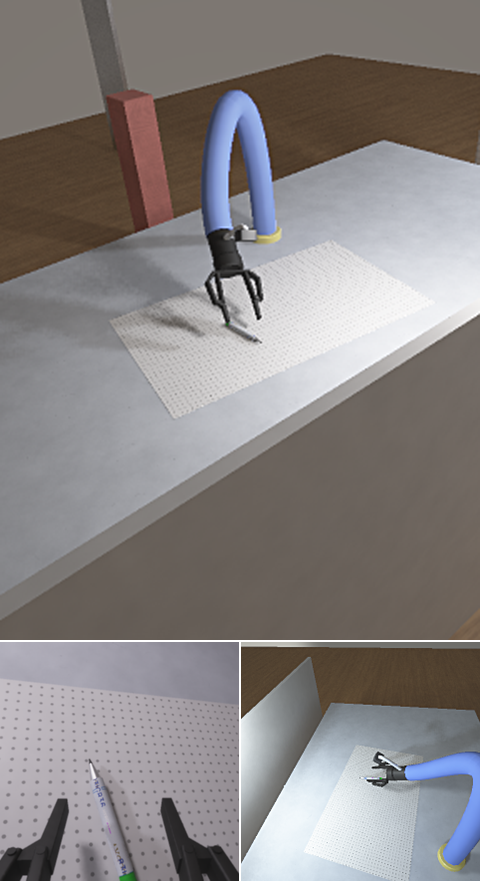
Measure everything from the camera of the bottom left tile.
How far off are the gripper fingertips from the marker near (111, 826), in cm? I estimate 2.8 centimetres.
